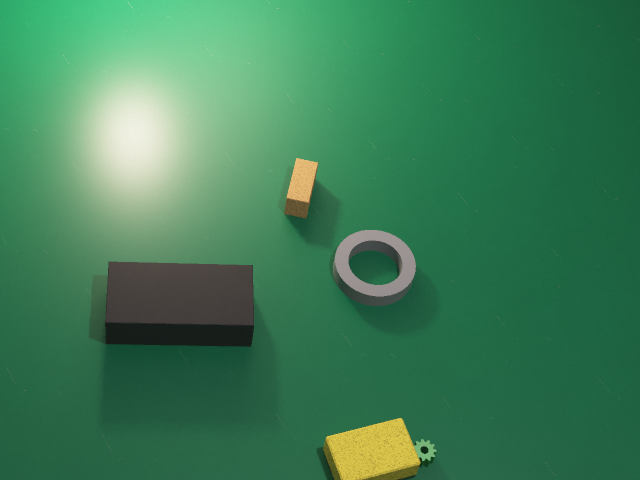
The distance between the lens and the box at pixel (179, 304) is 167 centimeters.
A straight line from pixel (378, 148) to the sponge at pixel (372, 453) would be 53 centimeters long.
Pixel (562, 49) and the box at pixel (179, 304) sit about 83 centimeters from each other.
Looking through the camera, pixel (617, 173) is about 197 centimeters away.
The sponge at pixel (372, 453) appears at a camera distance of 159 centimeters.
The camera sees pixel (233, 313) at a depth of 167 centimeters.
